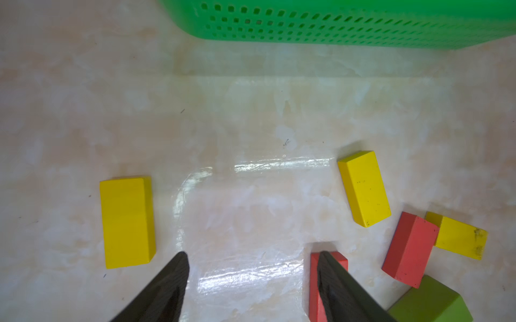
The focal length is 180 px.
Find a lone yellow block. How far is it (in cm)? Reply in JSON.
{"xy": [127, 223], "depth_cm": 13.3}
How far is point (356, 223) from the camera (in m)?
0.179
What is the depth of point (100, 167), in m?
0.143
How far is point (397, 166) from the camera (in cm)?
18.5
